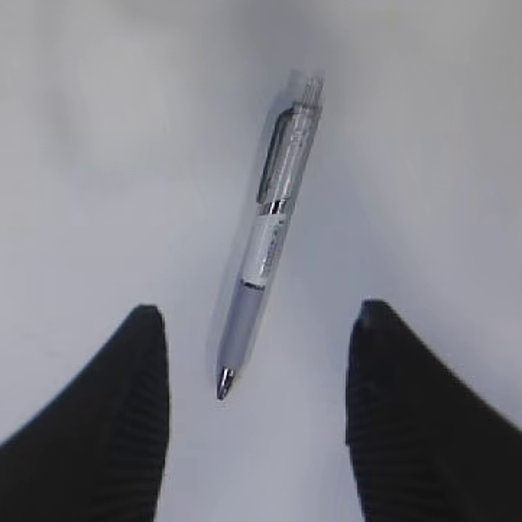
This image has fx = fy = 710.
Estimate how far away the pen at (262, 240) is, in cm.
31.9
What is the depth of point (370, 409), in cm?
10.1
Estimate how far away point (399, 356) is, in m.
0.096
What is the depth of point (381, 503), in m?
0.099
